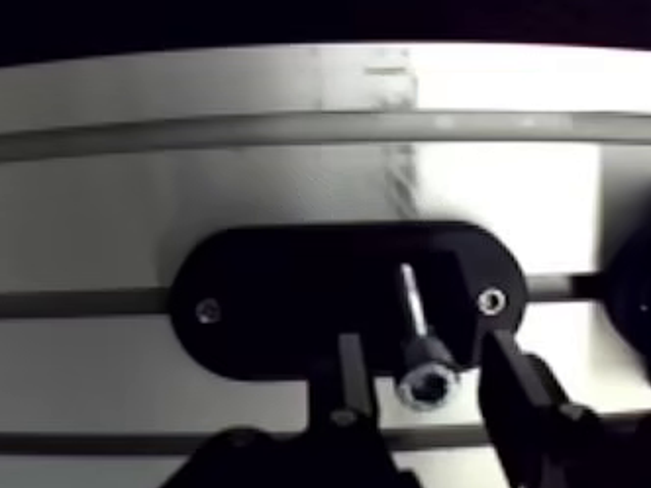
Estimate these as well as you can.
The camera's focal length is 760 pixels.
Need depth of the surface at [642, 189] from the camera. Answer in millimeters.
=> Somewhere near 219 millimeters.
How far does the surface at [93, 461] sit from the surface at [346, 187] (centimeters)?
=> It's about 12 centimeters.
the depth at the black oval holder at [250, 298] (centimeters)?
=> It's 21 centimeters away.
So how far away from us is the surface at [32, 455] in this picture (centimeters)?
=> I'd say 24 centimeters.
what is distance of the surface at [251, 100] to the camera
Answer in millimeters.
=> Estimated at 209 millimeters.
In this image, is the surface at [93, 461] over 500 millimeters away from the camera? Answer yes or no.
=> No
